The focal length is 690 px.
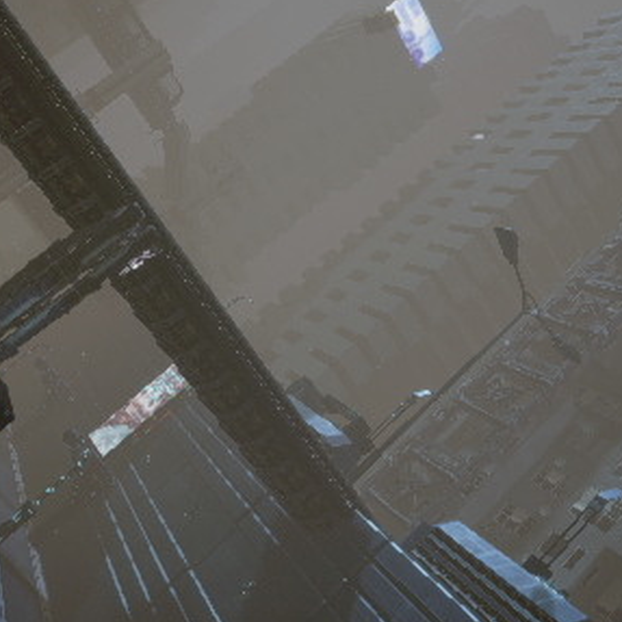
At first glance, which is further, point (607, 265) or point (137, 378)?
point (607, 265)

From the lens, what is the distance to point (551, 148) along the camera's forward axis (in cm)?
6966

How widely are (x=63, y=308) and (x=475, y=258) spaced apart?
1988 inches

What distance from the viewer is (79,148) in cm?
1848

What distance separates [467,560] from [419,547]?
66.1 inches

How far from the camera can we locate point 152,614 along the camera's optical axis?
27.3 m

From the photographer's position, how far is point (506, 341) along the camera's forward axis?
51.9m

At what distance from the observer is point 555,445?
43.3 metres

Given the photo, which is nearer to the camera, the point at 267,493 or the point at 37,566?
the point at 267,493

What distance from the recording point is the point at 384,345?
205 ft

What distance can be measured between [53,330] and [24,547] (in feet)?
95.7

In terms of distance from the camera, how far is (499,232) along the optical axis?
33718 mm

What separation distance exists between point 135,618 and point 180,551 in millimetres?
2903

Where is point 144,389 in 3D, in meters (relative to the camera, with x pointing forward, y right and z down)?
(41.72, -10.25, 4.45)

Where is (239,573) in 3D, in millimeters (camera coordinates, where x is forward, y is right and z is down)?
(27027, -2875, 9389)

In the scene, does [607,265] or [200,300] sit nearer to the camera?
[200,300]

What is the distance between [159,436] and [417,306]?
3308 centimetres

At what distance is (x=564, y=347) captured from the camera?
120 ft

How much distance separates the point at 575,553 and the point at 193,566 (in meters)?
19.8

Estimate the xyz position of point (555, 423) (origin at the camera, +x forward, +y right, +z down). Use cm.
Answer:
(4326, 1354, 596)

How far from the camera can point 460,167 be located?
7642cm

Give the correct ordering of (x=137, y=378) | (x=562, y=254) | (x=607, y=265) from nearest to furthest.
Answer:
1. (x=137, y=378)
2. (x=607, y=265)
3. (x=562, y=254)

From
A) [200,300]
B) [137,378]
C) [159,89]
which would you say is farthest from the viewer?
[159,89]
